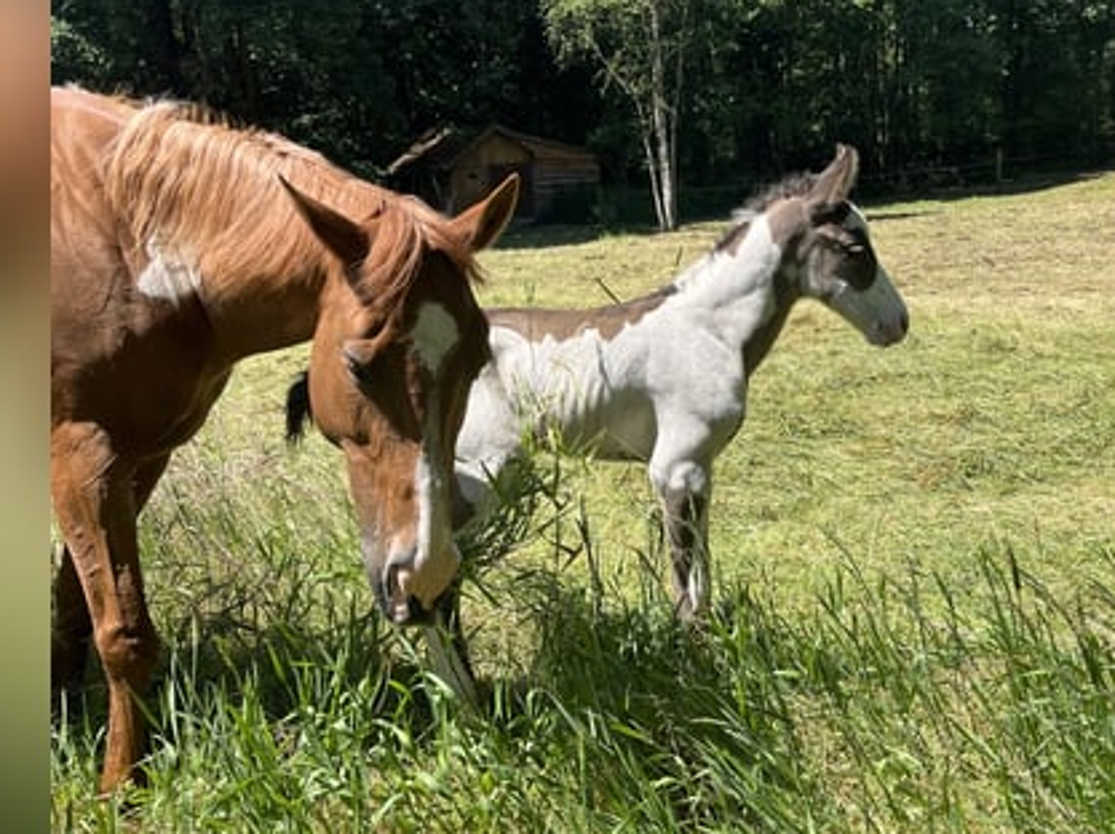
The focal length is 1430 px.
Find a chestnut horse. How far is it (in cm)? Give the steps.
Location: (212, 303)
Edges: (110, 789), (282, 143)
Size in pixels = sqrt((282 - 110)^2 + (789 - 143)^2) = 669 px
Physical size ≈ 135.0 cm
Distance from the camera = focal length * physical size / size in pixels = 1430 * 135.0 / 669 = 288.6 cm
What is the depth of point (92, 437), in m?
2.906
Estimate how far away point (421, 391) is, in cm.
269.7
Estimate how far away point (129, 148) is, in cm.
296.2
